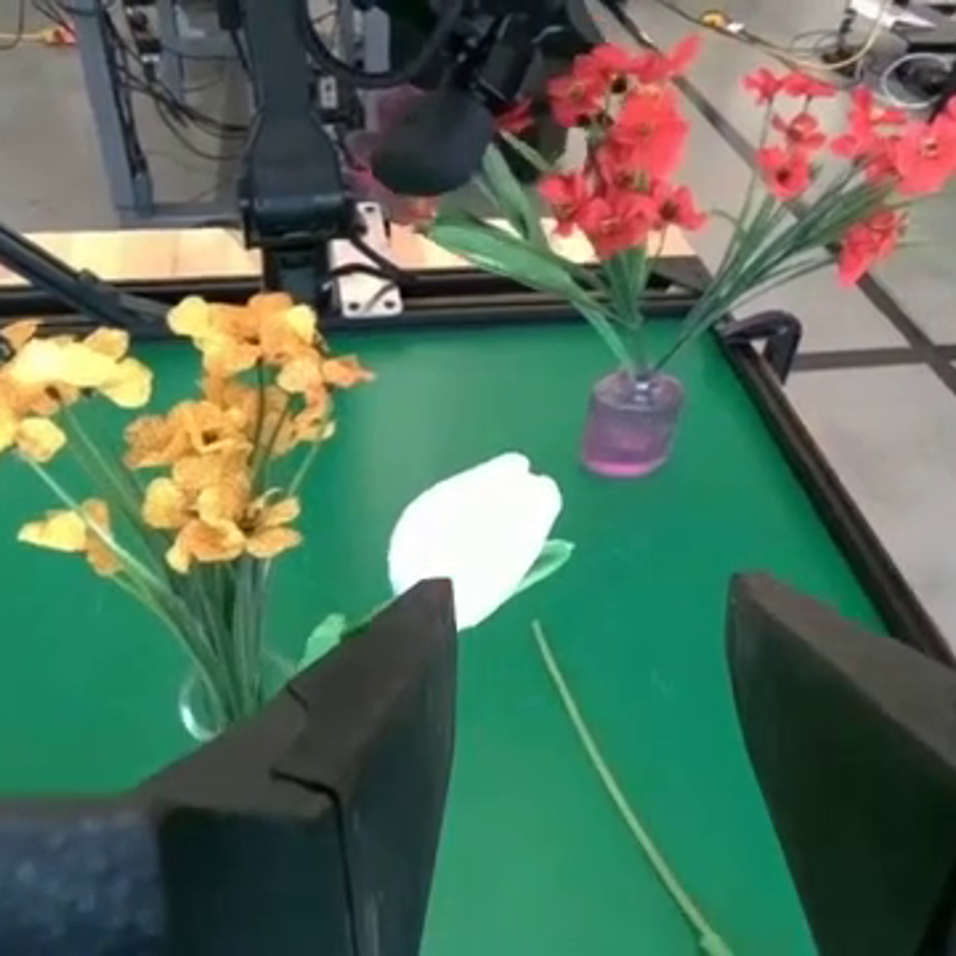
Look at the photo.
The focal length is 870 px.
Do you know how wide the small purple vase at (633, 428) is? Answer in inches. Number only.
2.4

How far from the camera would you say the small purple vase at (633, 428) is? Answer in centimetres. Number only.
60.1

